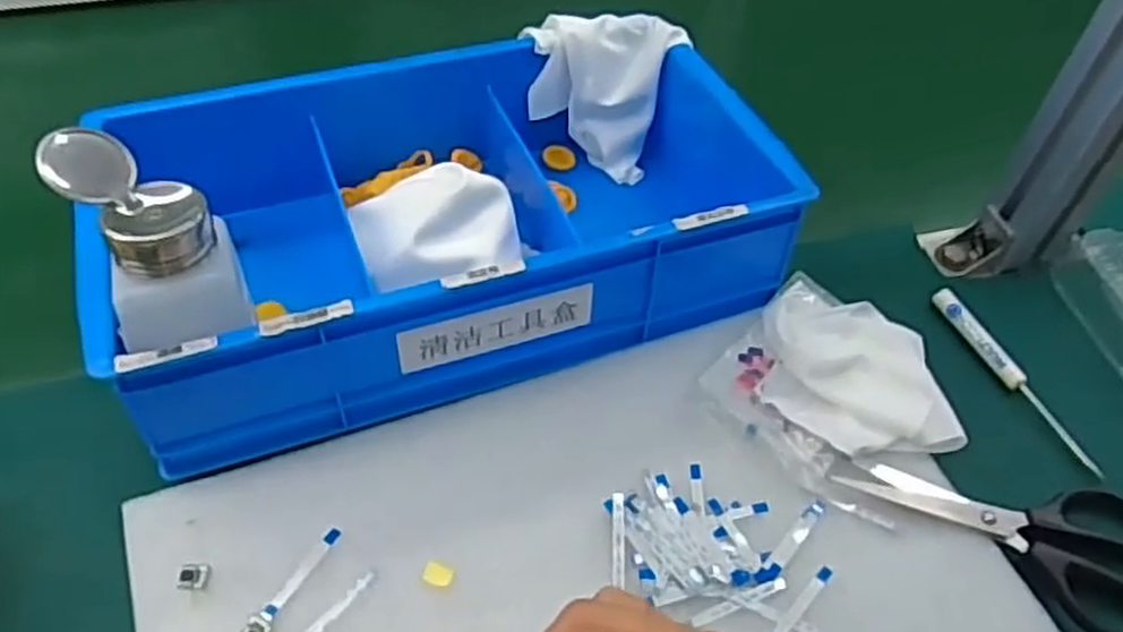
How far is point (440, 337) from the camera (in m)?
0.43
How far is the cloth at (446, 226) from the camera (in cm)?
46.8
